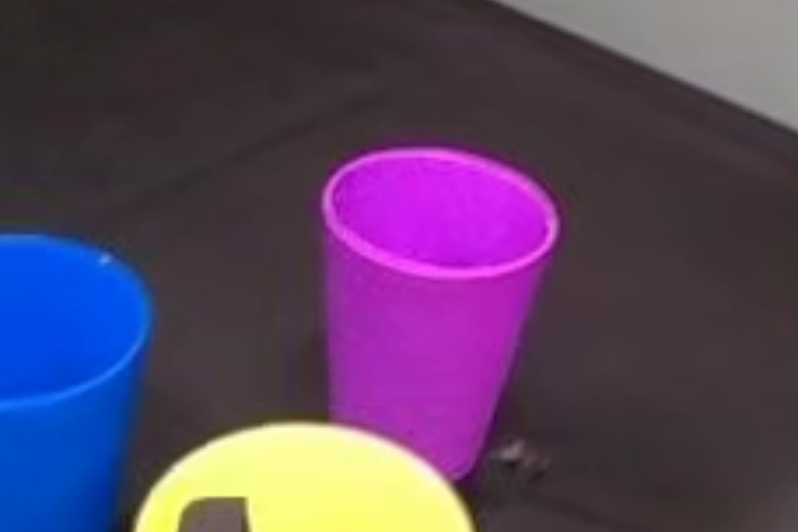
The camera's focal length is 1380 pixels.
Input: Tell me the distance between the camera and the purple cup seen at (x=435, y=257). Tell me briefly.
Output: Its depth is about 41.2 cm.
